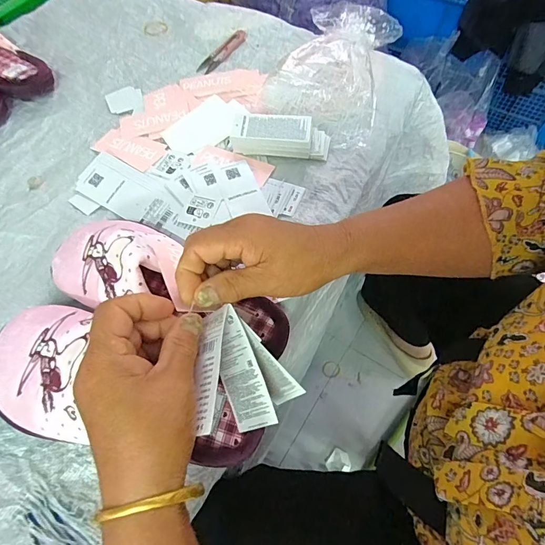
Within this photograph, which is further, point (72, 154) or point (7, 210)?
point (72, 154)

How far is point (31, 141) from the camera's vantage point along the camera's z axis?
495mm

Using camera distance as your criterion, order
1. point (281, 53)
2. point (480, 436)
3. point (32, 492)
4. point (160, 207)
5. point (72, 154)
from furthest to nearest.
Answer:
point (281, 53) > point (72, 154) > point (160, 207) > point (32, 492) > point (480, 436)

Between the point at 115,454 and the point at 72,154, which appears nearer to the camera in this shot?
the point at 115,454

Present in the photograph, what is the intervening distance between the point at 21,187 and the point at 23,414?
0.947 ft

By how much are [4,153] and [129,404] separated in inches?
17.22

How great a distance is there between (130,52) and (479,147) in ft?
3.411

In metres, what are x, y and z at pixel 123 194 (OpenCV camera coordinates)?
(-0.177, -0.092, 0.448)

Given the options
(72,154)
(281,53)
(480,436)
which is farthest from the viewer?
(281,53)

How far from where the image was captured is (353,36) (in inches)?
20.88

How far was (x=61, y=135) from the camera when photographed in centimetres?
50.3

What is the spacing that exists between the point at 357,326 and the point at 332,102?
1.837 ft

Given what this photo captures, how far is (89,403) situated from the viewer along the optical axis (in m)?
0.219

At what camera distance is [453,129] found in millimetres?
1129

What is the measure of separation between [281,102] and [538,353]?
15.91 inches

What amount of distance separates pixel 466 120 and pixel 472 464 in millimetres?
1132

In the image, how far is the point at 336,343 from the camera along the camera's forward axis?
2.950 feet

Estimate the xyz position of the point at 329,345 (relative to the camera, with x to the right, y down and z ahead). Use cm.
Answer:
(13.4, 17.2, 89.7)

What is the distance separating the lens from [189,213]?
1.405 ft

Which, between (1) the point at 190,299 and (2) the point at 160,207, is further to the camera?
(2) the point at 160,207

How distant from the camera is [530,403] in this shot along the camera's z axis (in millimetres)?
234

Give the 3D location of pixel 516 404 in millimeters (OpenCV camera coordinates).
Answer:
(156, 84, 242)

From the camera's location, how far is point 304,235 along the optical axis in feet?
0.936
